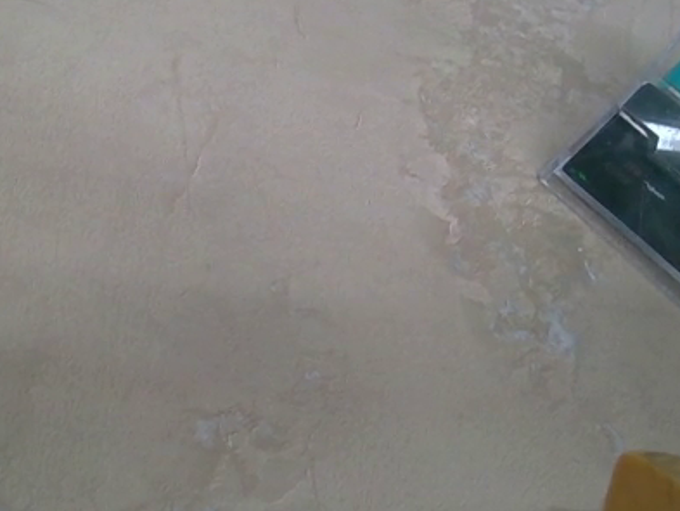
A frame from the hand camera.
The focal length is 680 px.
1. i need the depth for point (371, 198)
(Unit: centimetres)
29.5
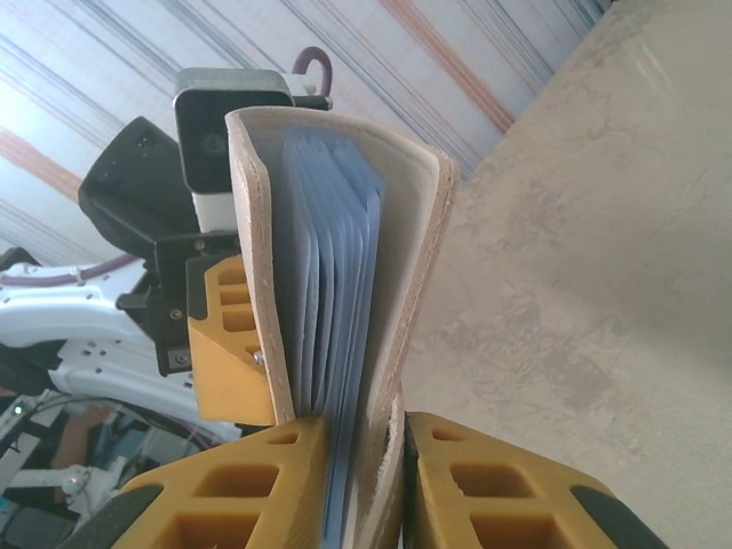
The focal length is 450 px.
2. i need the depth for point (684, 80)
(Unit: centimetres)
48.1
